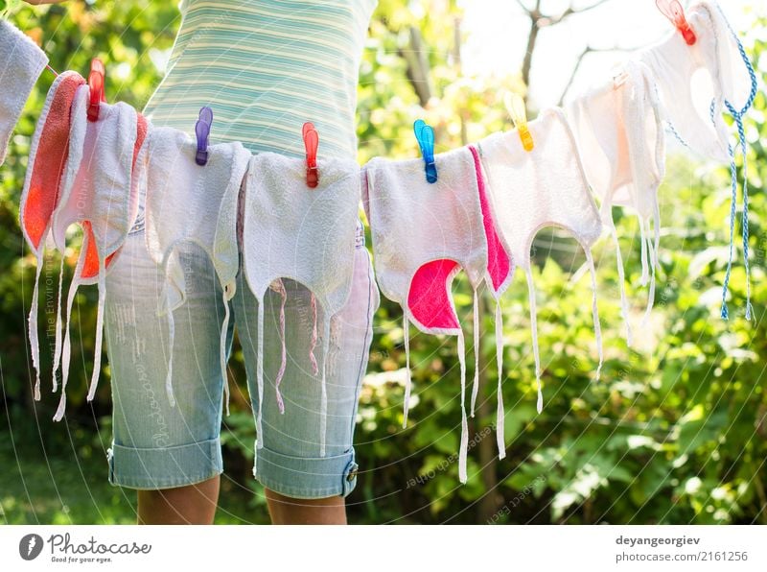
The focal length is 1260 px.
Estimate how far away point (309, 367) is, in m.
1.58
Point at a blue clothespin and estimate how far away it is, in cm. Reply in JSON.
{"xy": [427, 148], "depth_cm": 157.5}
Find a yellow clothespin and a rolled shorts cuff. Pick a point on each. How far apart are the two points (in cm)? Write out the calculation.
Yellow clothespin: pixel (519, 119), depth ≈ 157.0 cm
Rolled shorts cuff: pixel (164, 464), depth ≈ 160.1 cm
Difference in the image plane ≈ 62.2 cm
Depth difference = 160.1 − 157.0 = 3.1 cm
Total distance = √(difference in the image plane² + depth difference²) = √(62.2² + 3.1²) = 62.3 cm
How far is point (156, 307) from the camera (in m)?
1.56
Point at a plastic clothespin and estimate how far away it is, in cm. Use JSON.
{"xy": [311, 154], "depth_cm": 154.7}
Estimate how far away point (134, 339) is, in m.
1.57
